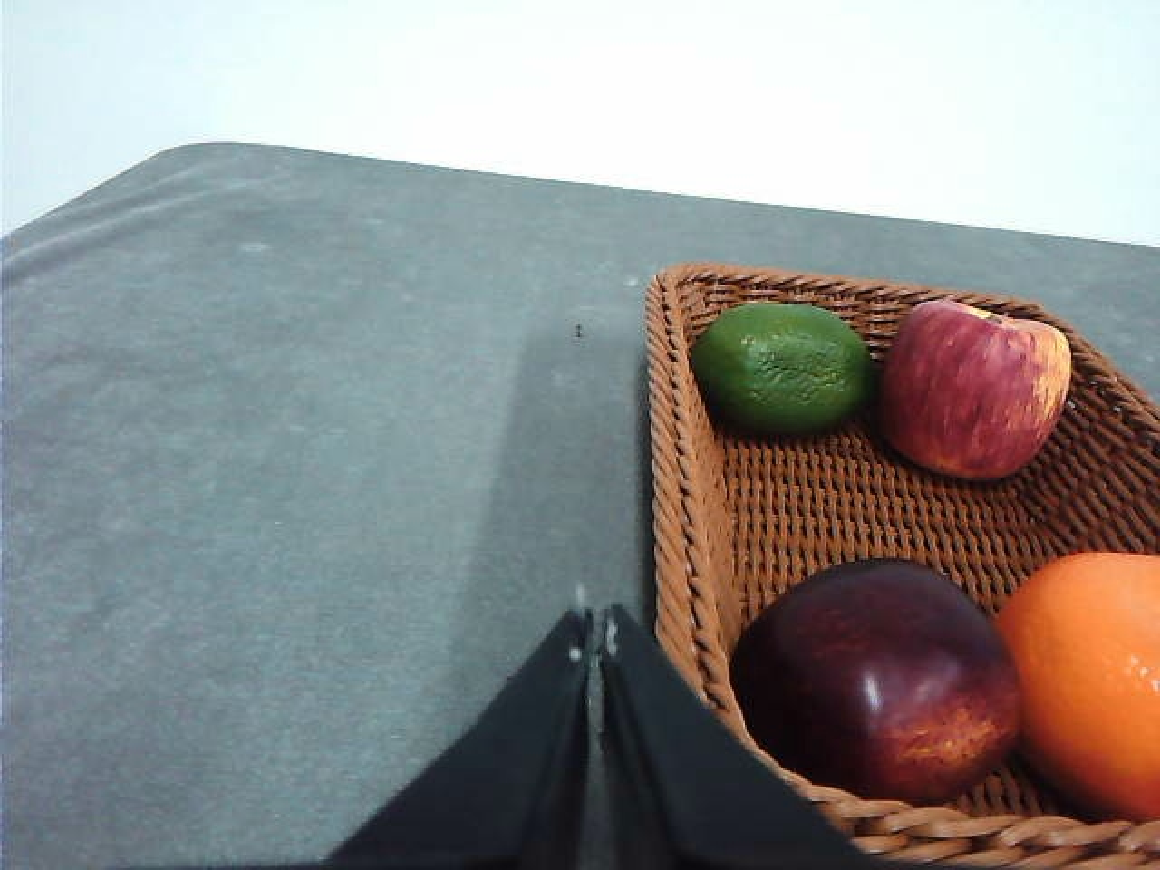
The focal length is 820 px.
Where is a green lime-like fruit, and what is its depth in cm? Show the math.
Pixel: (783, 368)
Opposite edges: (780, 304), (787, 434)
Apparent size = sqrt((787 - 780)^2 + (434 - 304)^2) = 130 px
Physical size ≈ 5.6 cm
Distance = focal length * physical size / apparent size = 820 * 5.6 / 130 = 35.3 cm
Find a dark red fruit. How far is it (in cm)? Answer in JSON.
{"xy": [879, 676], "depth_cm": 19.0}
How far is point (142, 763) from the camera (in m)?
0.221
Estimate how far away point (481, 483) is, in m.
0.341
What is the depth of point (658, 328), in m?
0.335
